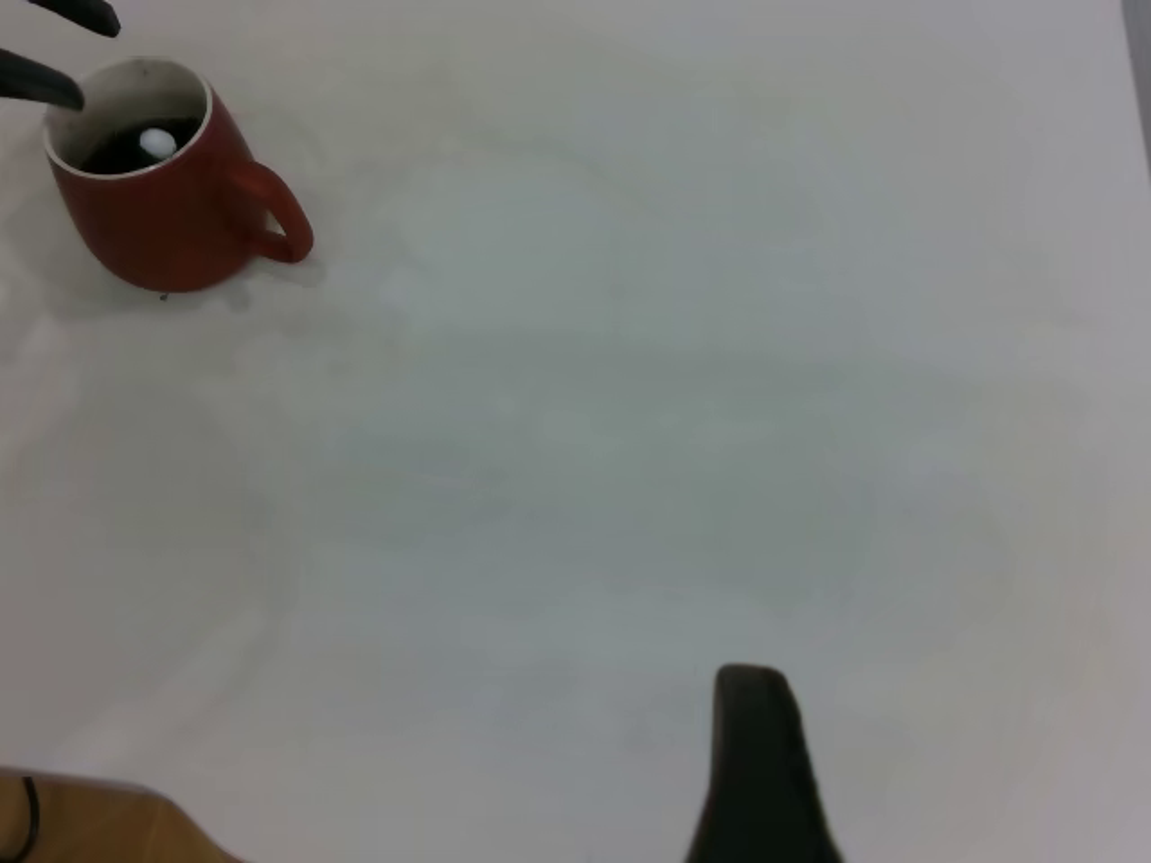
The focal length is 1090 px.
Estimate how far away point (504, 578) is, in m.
0.495
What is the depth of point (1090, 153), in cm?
61.1
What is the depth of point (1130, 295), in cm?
56.5
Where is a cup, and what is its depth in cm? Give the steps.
Pixel: (162, 216)
Opposite edges: (89, 249), (240, 133)
Apparent span = √((240 − 89)² + (249 − 133)²) = 190 px
Real span ≈ 9.8 cm
Depth = focal length × real span / apparent span = 1090 × 9.8 / 190 = 56.2 cm
